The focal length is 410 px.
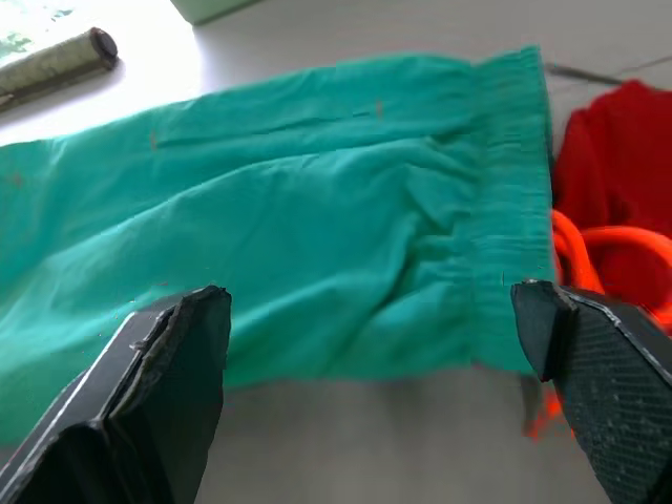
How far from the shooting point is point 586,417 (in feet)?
0.247

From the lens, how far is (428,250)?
138 millimetres

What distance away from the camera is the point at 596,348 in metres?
0.072

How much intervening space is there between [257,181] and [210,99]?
0.086 m

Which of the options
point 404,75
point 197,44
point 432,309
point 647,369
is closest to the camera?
point 647,369

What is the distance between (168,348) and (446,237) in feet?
0.322

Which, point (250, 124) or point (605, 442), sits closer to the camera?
point (605, 442)

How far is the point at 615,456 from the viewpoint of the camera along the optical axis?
0.221 ft

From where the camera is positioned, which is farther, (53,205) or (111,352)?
(53,205)

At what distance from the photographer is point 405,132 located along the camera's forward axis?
0.169 metres

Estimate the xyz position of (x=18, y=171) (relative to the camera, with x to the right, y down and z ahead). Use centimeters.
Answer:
(-19.6, -4.9, 25.2)

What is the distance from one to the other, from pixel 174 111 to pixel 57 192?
8.3 centimetres

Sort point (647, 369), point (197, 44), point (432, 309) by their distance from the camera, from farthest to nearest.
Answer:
point (197, 44), point (432, 309), point (647, 369)

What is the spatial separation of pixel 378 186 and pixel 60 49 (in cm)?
35.7

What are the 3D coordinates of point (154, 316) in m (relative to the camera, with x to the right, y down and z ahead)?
(-0.032, 0.012, 0.073)

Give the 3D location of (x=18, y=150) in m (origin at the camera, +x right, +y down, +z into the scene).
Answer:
(-0.200, -0.063, 0.257)

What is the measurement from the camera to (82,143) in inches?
9.50

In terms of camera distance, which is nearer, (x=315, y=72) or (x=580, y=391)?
(x=580, y=391)

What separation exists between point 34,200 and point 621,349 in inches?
11.21

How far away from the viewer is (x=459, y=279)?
0.132m

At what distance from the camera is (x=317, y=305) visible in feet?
0.432

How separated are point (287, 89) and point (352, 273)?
123mm

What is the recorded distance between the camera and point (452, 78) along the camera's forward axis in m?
0.184
